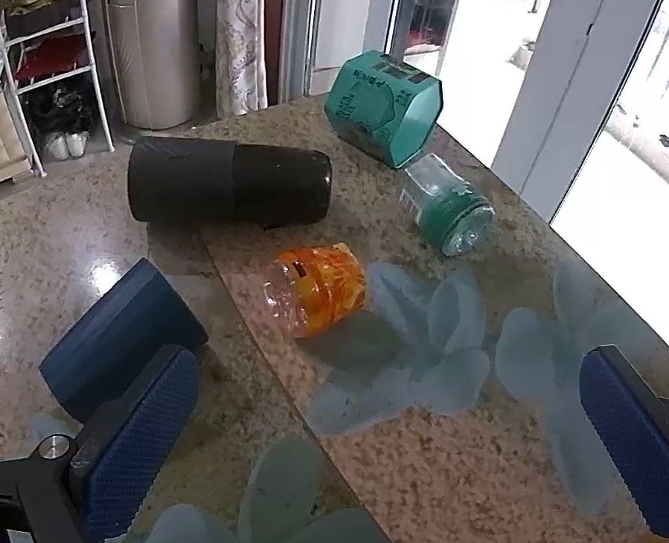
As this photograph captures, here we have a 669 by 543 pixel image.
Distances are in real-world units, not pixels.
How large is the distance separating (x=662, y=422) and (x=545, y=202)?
0.844 m

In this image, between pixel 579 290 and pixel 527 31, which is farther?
pixel 527 31

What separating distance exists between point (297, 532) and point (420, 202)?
0.937 ft

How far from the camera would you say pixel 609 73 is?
1.888 feet

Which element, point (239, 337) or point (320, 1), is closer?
point (239, 337)

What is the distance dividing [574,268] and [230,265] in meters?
0.331

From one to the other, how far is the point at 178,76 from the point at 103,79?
0.977ft

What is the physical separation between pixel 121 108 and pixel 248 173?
58.28 inches

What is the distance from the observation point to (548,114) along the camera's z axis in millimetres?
719

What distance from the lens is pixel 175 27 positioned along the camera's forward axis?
1.333 m

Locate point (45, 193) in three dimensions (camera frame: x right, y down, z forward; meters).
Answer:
(-0.317, -0.073, 0.418)

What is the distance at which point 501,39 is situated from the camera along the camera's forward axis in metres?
2.128

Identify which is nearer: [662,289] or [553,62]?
[553,62]

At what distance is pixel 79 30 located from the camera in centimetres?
117.9

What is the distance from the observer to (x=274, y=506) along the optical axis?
0.274 m

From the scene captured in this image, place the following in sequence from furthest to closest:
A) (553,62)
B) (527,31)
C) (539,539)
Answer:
(527,31) → (553,62) → (539,539)

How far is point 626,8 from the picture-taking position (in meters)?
0.491

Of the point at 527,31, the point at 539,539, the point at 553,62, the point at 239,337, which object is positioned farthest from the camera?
the point at 527,31

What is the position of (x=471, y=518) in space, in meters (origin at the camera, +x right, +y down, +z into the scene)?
(0.088, 0.174, 0.273)

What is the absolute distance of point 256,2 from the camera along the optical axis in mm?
1295

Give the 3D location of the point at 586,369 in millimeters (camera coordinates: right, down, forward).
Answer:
(62, 26, 101)

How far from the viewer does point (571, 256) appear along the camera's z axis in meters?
0.427

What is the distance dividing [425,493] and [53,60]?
1661mm
